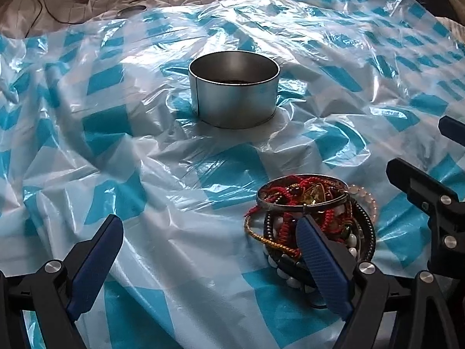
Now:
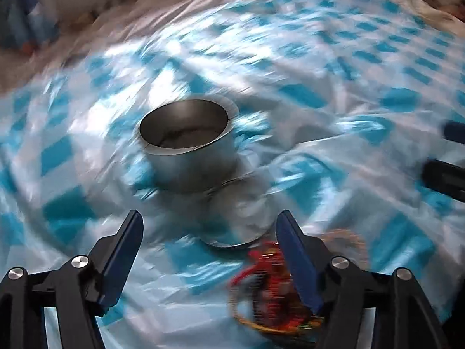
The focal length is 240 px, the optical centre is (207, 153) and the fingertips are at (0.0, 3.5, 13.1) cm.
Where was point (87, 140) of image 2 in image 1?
[138, 72]
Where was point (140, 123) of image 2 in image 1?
[192, 63]
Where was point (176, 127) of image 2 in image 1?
[224, 77]
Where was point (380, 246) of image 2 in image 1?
[389, 212]
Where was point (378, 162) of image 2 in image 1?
[399, 145]
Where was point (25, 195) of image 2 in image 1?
[67, 108]
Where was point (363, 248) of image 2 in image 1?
[374, 208]
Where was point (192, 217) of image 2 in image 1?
[224, 146]
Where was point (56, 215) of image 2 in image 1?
[94, 128]
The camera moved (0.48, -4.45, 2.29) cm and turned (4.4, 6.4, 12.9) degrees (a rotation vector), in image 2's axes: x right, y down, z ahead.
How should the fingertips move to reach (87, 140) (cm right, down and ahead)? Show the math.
In image 1: (138, 72)
Lens distortion: too large to triangulate
Depth by eye ≈ 28.5 cm
Right of the camera ≈ -15.6 cm
Down from the camera ≈ -1.7 cm
From the fingertips = (right, down, depth) − fingertips = (-15.6, -1.7, 28.5) − (0.0, 3.5, 13.1) = (-15.6, -5.2, 15.4) cm
Between the fingers? no
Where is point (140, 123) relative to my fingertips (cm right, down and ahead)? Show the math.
In image 1: (192, 63)
Lens distortion: too large to triangulate
Depth by eye ≈ 24.0 cm
Right of the camera ≈ -7.0 cm
Down from the camera ≈ -3.0 cm
From the fingertips = (right, down, depth) − fingertips = (-7.0, -3.0, 24.0) − (0.0, 3.5, 13.1) = (-7.0, -6.5, 10.9) cm
Between the fingers? no
